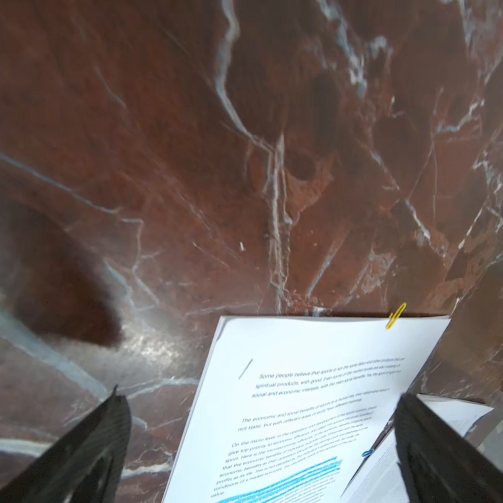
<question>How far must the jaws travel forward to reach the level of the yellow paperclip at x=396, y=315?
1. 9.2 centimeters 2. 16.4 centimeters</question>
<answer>1</answer>
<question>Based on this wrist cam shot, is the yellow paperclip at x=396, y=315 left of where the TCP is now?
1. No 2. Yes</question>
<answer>1</answer>
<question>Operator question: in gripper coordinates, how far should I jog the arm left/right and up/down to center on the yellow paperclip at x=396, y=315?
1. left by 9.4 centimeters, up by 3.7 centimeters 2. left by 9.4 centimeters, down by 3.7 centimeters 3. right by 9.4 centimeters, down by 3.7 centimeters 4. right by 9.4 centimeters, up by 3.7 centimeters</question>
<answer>3</answer>
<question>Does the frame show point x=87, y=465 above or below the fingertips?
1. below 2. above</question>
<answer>1</answer>
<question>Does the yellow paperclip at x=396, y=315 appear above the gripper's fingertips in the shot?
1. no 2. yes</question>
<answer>2</answer>
